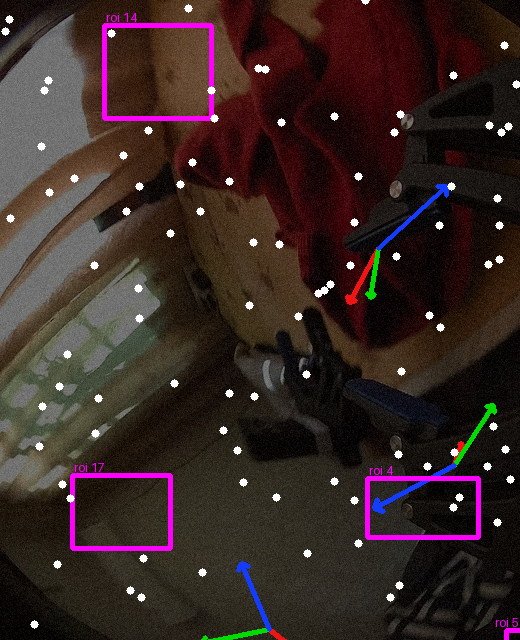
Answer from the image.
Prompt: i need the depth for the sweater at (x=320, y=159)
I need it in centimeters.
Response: 14.2

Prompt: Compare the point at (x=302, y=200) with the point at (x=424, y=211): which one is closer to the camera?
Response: point at (x=424, y=211)

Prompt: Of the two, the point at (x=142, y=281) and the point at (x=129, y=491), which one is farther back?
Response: point at (x=129, y=491)

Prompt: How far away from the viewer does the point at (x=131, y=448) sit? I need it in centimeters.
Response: 101.2

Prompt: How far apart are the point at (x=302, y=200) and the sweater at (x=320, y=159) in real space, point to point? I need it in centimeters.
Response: 3.4

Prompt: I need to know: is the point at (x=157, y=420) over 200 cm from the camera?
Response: nope

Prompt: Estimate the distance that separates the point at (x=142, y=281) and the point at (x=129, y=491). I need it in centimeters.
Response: 136.6

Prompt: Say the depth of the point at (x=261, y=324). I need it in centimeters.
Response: 66.8

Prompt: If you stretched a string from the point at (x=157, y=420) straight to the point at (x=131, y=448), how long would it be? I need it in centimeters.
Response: 25.1

